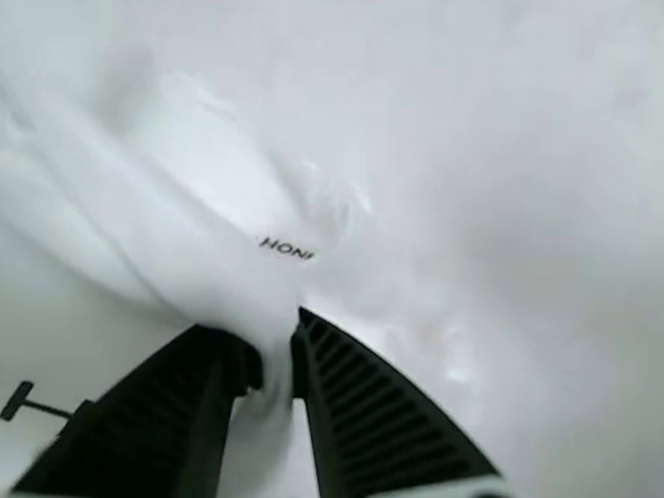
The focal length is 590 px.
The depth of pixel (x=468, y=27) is 14.3 centimeters.
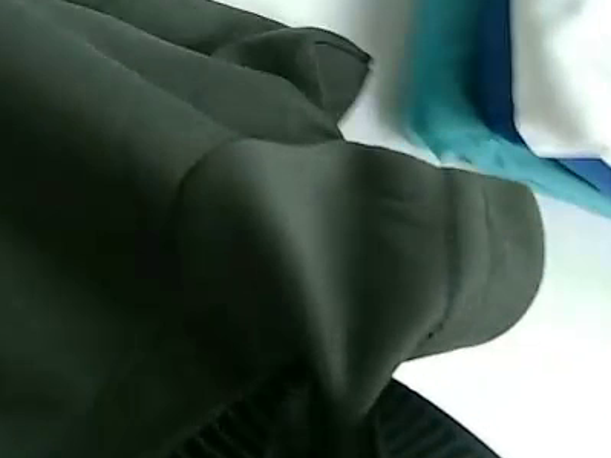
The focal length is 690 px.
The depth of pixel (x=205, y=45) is 23.4 centimeters.
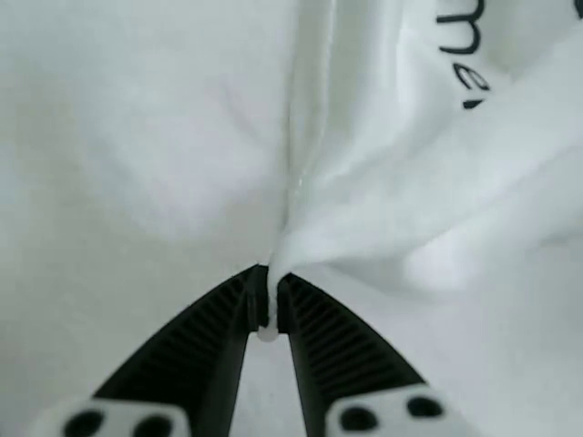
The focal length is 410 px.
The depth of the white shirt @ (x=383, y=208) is 13.4 centimeters.
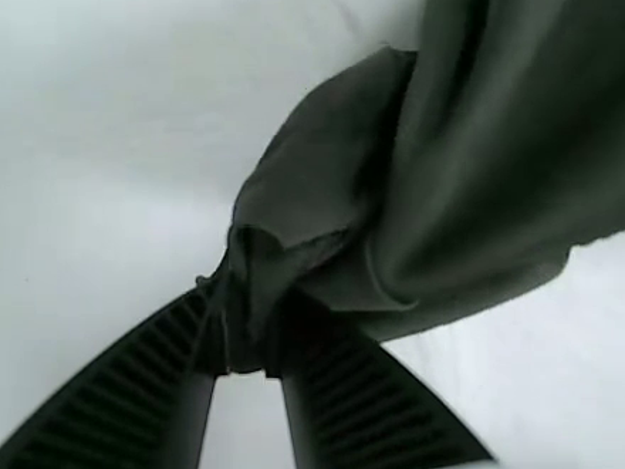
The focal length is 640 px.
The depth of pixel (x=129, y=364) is 10.1 centimeters.
